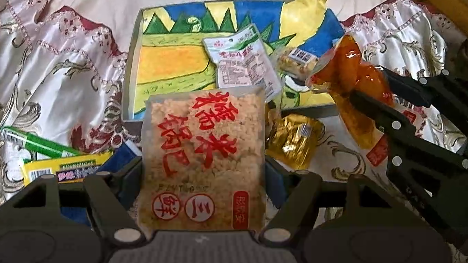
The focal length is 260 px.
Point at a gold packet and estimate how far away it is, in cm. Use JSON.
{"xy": [294, 141], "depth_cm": 28.2}
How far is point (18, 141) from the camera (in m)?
0.227
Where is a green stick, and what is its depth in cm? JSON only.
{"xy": [39, 143], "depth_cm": 24.0}
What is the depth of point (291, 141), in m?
0.282
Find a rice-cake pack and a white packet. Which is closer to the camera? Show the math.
Rice-cake pack: at (203, 160), depth ~ 14.1 cm
White packet: at (240, 62), depth ~ 38.2 cm
Depths: 14.1 < 38.2
Closer: rice-cake pack
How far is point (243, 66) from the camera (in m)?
0.380
